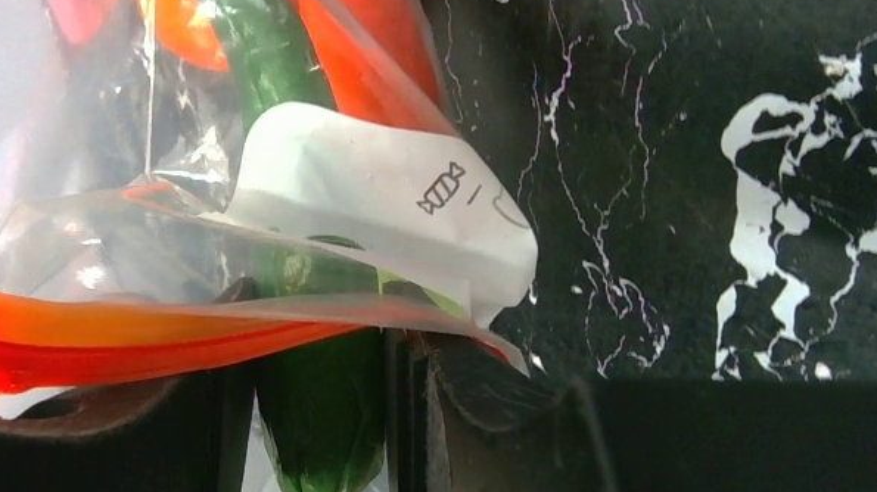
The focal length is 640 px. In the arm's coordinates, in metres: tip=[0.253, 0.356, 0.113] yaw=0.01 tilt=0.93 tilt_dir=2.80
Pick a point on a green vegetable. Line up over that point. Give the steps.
Green vegetable: pixel (322, 427)
Where the gripper would land: (567, 167)
Offset right in the image ≈ 0.027 m (measured in the arm's xy plane; from this camera angle, the point appears left of the landing spot)
Offset up in the image ≈ -0.005 m
Image right, in the arm's axes = (cos(yaw), sin(yaw)) = (cos(0.01), sin(0.01)) = (1.000, 0.010)
Image up, in the arm's axes = (-sin(yaw), cos(yaw)) = (-0.010, 1.000)
Move = offset right × image right + offset up × image up = 0.027 × (1.000, 0.010) + (-0.005) × (-0.010, 1.000) = (0.027, -0.005) m
New position = tip + move = (0.253, 0.356) + (0.027, -0.005) = (0.280, 0.351) m
Distance to move = √(0.027² + (-0.005)²) = 0.027 m
Lined up before the move (within 0.02 m)? 0.027 ≥ 0.02, so no
